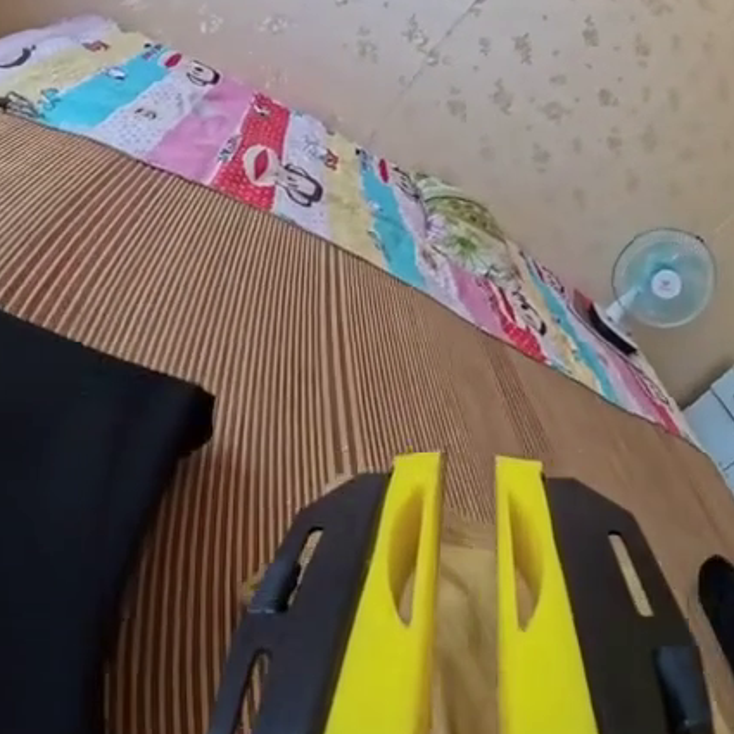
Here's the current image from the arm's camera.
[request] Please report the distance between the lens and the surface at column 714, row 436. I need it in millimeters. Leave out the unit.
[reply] 2126
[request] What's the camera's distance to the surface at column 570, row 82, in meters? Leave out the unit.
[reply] 1.463
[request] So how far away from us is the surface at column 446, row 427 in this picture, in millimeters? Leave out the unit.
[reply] 666
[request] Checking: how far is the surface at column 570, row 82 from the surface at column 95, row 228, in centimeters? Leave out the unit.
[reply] 156.8
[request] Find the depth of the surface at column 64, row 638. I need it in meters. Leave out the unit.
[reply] 0.174
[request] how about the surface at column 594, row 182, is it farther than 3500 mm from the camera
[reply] No.
